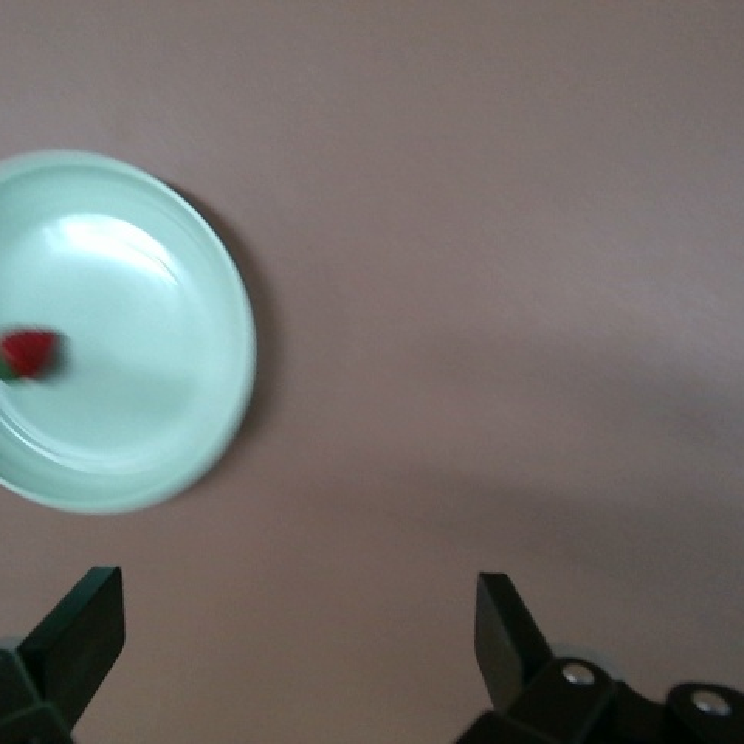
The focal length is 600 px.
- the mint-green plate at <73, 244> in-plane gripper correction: 14.2 cm left, then 12.3 cm up
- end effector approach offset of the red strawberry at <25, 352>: 17.9 cm
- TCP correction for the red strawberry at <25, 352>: 16.7 cm left, then 6.1 cm up
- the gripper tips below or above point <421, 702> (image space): above
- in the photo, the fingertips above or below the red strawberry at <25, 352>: below
